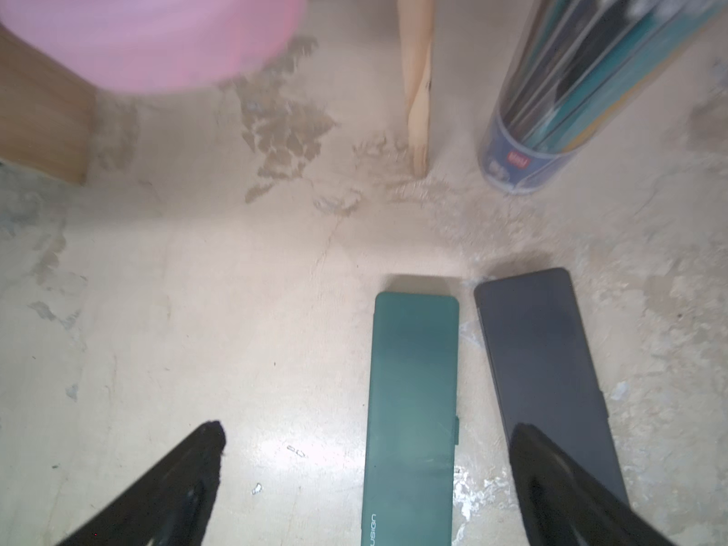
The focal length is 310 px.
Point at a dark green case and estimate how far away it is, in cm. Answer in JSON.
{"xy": [412, 389], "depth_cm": 25.2}
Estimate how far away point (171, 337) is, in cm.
31.4
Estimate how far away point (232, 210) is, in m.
0.319
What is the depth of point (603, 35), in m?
0.118
